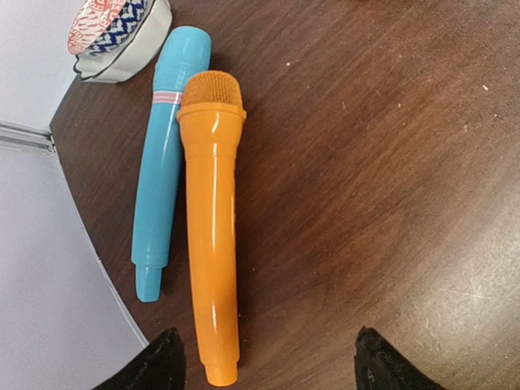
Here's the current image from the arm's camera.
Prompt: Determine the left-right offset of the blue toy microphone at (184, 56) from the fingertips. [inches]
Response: left by 2.7

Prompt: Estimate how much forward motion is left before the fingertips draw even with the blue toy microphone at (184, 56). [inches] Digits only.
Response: 6.1

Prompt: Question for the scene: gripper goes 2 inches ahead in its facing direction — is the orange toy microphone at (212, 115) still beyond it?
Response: Yes.

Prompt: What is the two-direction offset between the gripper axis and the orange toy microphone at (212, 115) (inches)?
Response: left by 1.5; up by 2.7

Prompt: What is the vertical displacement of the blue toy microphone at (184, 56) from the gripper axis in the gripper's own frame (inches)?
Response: up by 4.5

